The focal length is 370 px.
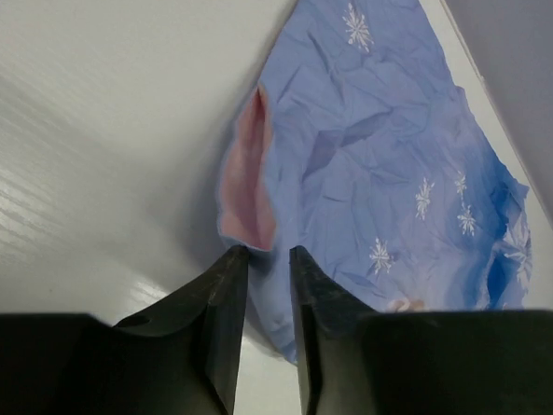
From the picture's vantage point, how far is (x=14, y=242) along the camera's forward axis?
0.478ft

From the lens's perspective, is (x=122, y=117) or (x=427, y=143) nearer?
(x=122, y=117)

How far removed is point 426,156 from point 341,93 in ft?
0.437

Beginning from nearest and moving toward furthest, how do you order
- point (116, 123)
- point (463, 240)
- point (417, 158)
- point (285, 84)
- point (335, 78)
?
point (116, 123), point (285, 84), point (335, 78), point (417, 158), point (463, 240)

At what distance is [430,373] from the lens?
0.031 metres

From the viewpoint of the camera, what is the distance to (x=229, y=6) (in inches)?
9.30

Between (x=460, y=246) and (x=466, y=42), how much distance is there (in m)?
0.331

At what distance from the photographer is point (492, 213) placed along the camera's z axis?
492mm

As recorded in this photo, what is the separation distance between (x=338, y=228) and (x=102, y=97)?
172 mm

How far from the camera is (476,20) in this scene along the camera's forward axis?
1.674 ft

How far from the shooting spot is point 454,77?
478 millimetres

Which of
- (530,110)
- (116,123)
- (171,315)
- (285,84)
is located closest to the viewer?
(171,315)

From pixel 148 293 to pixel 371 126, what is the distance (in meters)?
0.225

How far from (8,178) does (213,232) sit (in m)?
0.097

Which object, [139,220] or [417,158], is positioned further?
[417,158]

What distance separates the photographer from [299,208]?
237 mm

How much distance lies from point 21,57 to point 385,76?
0.284m

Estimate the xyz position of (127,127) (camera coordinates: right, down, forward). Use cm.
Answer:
(-7.4, -4.0, 18.2)

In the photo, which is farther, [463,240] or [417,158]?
[463,240]

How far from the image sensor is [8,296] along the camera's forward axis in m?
0.143

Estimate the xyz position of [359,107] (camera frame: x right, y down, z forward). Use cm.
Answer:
(6.9, -8.3, 30.4)

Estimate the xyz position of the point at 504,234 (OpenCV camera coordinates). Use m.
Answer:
(0.326, 0.039, 0.512)

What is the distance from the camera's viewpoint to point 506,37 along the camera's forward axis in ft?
1.687
